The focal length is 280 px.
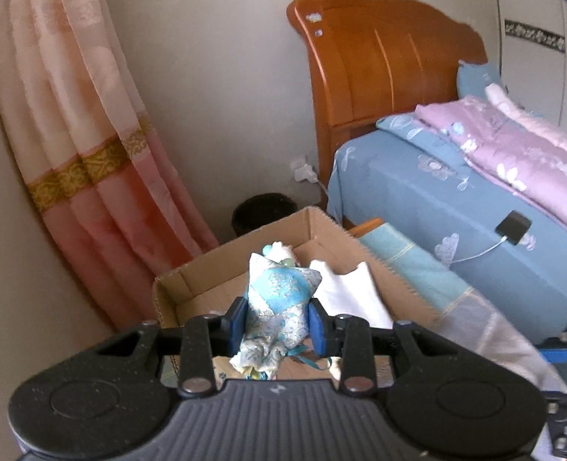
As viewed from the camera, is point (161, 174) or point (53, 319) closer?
point (53, 319)

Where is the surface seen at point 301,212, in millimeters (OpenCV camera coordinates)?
(26, -27, 405)

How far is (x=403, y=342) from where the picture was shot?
0.258 ft

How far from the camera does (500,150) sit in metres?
0.694

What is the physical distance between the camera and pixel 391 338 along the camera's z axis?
9.0 centimetres

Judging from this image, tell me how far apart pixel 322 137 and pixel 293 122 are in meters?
0.139

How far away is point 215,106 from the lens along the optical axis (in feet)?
2.918

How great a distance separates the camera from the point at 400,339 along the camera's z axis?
0.081m

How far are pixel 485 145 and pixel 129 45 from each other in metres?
1.217

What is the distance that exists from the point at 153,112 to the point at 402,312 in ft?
2.930

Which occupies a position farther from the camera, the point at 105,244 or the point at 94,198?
the point at 105,244

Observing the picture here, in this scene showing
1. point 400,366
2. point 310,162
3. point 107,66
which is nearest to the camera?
point 400,366

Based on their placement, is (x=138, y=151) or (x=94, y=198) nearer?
(x=94, y=198)

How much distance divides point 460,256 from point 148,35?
1.159 metres

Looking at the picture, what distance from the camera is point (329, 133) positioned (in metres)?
0.986

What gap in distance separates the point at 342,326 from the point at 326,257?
0.307 m

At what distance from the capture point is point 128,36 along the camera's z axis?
608mm

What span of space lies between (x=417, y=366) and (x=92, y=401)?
8.4 cm

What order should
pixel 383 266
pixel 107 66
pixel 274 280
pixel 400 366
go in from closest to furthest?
pixel 400 366 → pixel 274 280 → pixel 383 266 → pixel 107 66

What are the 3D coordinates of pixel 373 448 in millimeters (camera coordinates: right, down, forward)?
(17, 41, 38)

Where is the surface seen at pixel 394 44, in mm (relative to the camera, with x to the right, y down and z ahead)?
(503, -838, 962)

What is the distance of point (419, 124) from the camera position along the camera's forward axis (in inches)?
35.75

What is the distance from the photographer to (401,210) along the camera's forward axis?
82.0 cm
